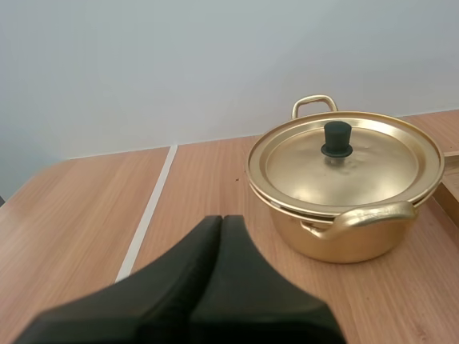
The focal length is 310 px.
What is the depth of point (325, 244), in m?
0.247
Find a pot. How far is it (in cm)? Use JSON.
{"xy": [344, 179], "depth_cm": 25.4}
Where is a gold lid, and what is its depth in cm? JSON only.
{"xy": [395, 162], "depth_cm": 26.9}
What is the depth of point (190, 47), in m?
0.423
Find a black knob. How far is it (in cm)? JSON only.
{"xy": [337, 147], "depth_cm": 27.2}
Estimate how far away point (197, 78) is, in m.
0.445
